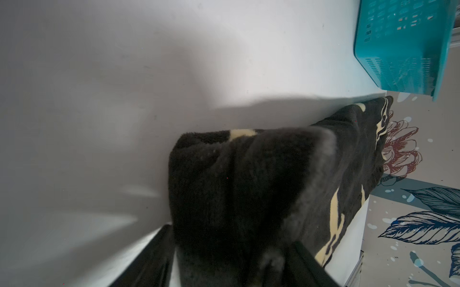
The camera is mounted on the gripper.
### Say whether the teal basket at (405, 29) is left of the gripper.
no

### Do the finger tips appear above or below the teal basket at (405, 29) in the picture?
In the picture, the finger tips are below the teal basket at (405, 29).

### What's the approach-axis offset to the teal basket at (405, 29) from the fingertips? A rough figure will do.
Around 21 cm to go.

